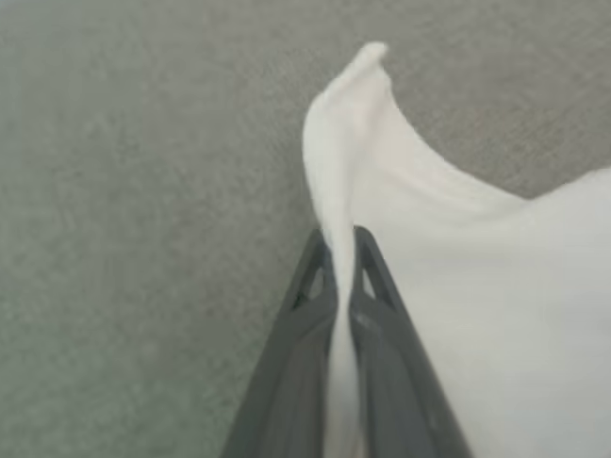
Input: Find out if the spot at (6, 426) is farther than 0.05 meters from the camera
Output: Yes.
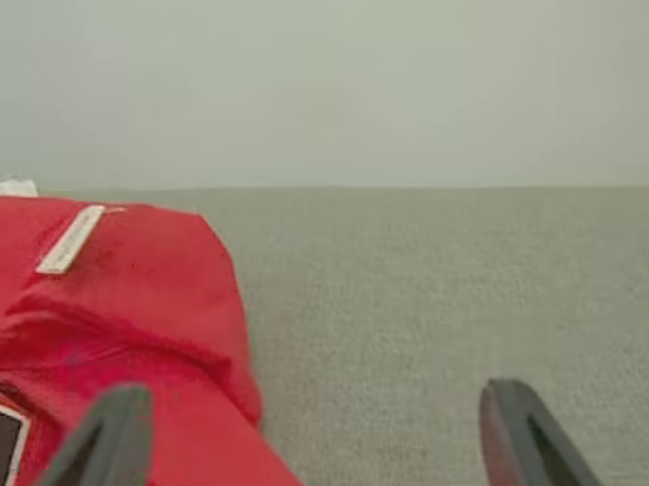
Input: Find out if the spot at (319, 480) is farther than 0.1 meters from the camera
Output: Yes.
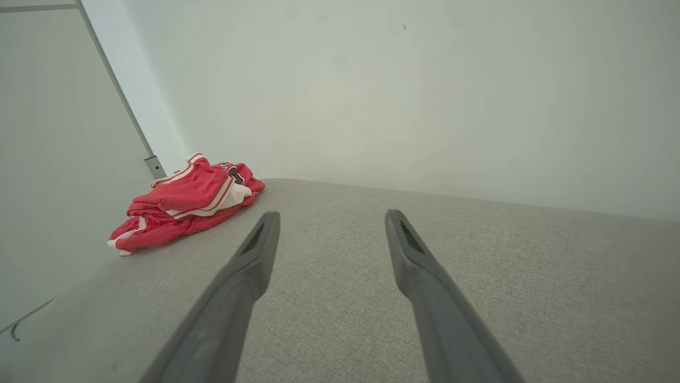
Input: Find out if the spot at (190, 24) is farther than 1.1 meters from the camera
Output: No.
